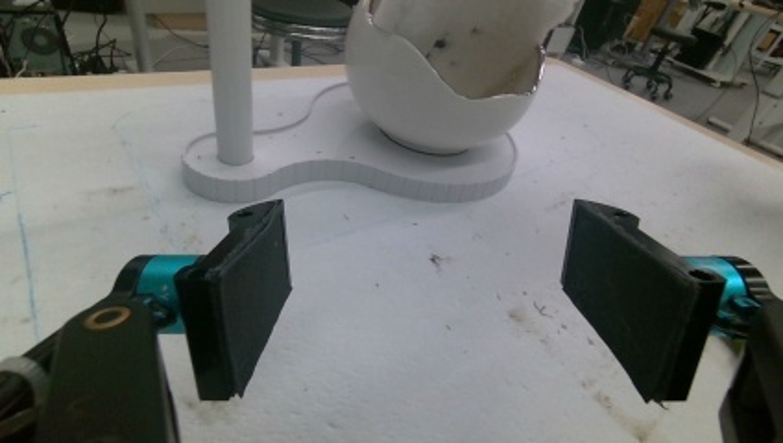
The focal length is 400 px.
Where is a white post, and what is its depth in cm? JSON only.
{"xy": [235, 96], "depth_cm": 21.2}
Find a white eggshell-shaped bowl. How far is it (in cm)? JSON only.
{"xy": [438, 122], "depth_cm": 24.9}
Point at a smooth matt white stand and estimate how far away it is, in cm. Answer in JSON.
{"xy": [231, 176], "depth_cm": 22.6}
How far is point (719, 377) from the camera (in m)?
0.20
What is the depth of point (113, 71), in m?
1.59
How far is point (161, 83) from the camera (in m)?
0.32
